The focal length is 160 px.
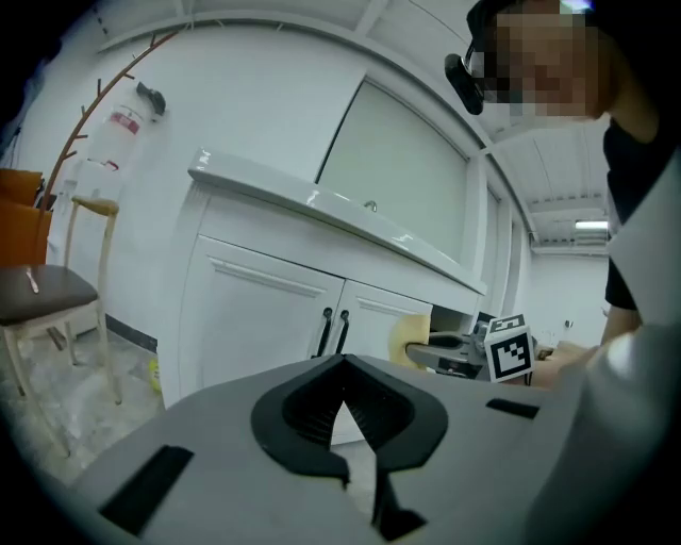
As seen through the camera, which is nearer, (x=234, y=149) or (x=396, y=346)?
(x=396, y=346)

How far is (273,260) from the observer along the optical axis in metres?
0.272

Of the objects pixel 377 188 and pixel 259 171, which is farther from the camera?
pixel 377 188

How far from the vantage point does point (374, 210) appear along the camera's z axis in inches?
26.68

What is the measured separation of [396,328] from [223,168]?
390mm

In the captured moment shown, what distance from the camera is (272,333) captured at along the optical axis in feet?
0.924

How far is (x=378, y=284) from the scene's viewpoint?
1.154 feet

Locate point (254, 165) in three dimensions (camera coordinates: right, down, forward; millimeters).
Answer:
(-135, -173, 211)

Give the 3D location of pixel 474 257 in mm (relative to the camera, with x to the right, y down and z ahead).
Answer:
(1373, -174, 1360)

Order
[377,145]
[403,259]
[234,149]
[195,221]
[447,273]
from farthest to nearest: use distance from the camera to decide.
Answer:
[377,145] → [234,149] → [447,273] → [403,259] → [195,221]

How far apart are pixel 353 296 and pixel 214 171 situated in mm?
338

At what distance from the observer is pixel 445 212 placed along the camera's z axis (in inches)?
52.59

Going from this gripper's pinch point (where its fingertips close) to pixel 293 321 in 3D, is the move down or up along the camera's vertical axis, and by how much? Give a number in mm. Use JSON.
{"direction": "down", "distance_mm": 39}

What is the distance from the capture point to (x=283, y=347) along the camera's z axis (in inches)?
11.43

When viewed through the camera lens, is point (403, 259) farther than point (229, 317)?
Yes

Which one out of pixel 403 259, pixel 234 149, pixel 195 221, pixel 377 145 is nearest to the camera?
pixel 195 221

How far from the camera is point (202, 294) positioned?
231 mm

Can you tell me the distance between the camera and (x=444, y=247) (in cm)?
134.0

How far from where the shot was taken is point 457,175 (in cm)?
141.9

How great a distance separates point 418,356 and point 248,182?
1.280 feet

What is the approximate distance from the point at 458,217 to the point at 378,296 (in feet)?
5.592

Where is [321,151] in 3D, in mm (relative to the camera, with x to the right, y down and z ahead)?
(-96, -661, 742)

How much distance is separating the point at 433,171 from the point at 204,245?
70.92 inches

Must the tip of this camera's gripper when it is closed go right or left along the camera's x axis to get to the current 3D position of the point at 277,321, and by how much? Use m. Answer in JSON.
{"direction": "left", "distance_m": 0.125}

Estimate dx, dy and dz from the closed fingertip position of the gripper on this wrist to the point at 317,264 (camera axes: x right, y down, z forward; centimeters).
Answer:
(-5.0, -7.1, 19.1)

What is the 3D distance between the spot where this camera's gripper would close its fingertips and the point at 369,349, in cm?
28.9

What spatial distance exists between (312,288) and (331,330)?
9.7 cm
